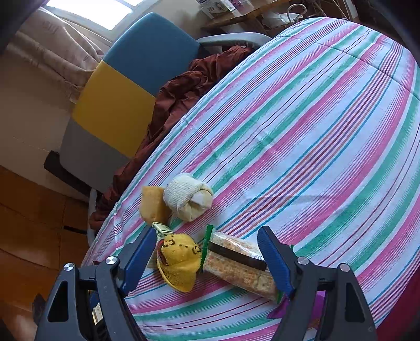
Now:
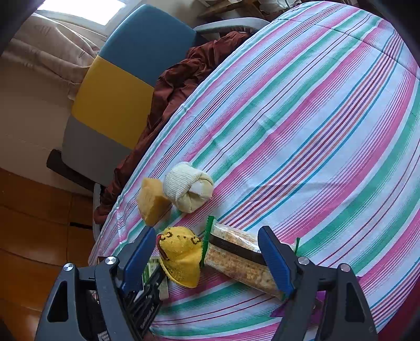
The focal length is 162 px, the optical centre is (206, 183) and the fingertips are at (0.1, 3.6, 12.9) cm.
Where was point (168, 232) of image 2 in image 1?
[170, 239]
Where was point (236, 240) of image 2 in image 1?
[234, 247]
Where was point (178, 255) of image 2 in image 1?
[178, 262]
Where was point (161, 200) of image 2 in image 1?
[162, 207]
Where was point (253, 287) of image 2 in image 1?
[250, 291]
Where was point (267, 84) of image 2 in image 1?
[267, 101]
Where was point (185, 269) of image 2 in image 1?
[182, 276]
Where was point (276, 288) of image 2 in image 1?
[272, 292]
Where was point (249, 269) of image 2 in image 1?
[246, 274]
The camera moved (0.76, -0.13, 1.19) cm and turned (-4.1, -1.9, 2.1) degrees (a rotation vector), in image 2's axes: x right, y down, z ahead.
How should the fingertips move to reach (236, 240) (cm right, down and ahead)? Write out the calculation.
Same point in image 1: (234, 247)
Lens distortion: small
With the camera's turn undone = (234, 247) rotated by (4.1, 1.9, -2.1) degrees = (241, 233)
Shift in y = 233 − 240 = -7 px, too small to triangulate
Estimated depth ≈ 14.7 cm
Right of the camera ≈ 2.8 cm
Down from the camera ≈ 5.4 cm
Offset = (right, down, depth) − fingertips = (2.8, 5.4, 14.7) − (0.1, 3.6, 12.9) = (2.7, 1.8, 1.8) cm
Between the fingers? no
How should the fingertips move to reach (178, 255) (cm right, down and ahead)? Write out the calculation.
Same point in image 1: (178, 262)
Lens distortion: small
With the camera's turn undone = (178, 262) rotated by (4.1, 1.9, -2.1) degrees = (187, 249)
Shift in x = 187 − 178 = 9 px, too small to triangulate
Estimated depth ≈ 17.1 cm
Right of the camera ≈ -3.2 cm
Down from the camera ≈ 8.2 cm
Offset = (right, down, depth) − fingertips = (-3.2, 8.2, 17.1) − (0.1, 3.6, 12.9) = (-3.3, 4.6, 4.2) cm
Between the fingers? no
